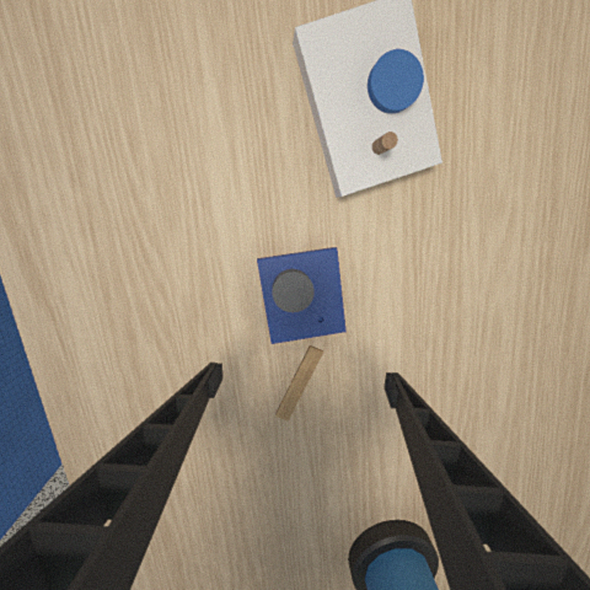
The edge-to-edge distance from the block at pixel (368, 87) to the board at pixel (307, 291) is 3.7 cm.
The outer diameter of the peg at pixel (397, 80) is 3.4 cm.
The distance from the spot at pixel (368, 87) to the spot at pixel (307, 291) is 14.1 cm.
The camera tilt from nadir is 15°.
